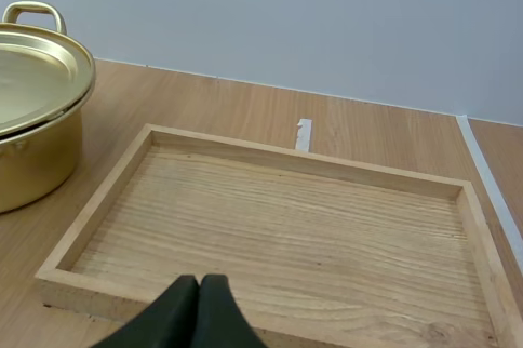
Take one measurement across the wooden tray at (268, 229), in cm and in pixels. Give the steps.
True size ≈ 26.1 cm
Edge pixels: (84, 207), (513, 301)
Size in the image = √((513 − 84)² + (301 − 207)²) = 439 px
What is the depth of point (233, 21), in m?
0.427
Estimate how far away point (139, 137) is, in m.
0.330
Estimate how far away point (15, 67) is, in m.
0.290
